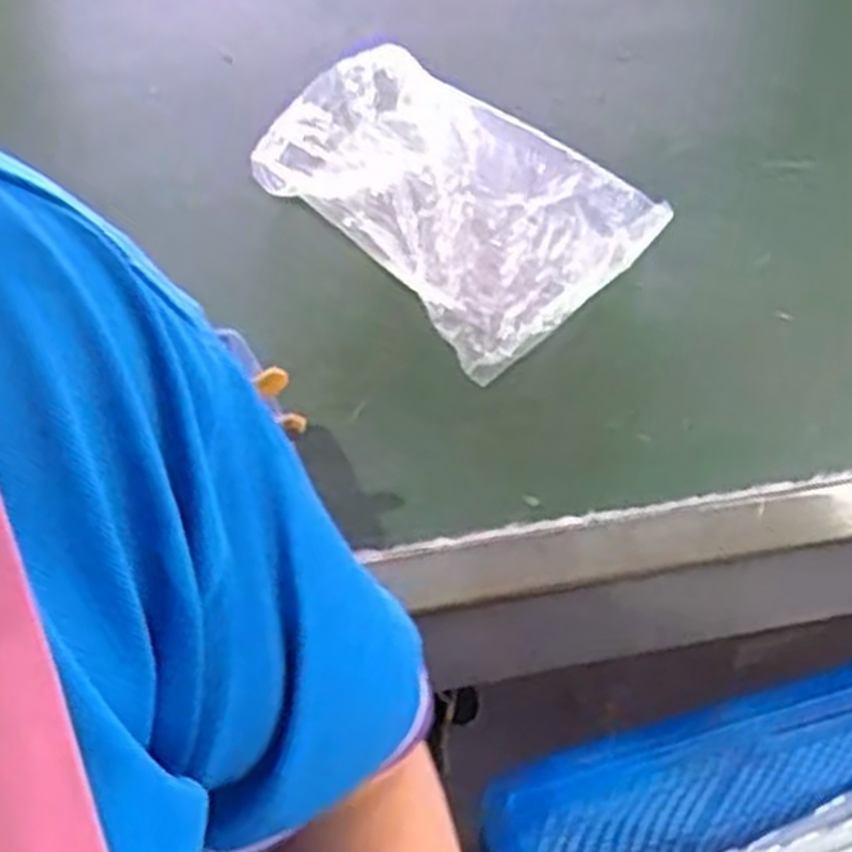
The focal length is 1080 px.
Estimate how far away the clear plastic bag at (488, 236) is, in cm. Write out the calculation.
Edges: (324, 72), (582, 308)
Physical size: about 28.9 cm
Size in the image = sqrt((582 - 324)^2 + (308 - 72)^2) = 350 px
Depth = focal length * physical size / size in the image = 1080 * 28.9 / 350 = 89.2 cm
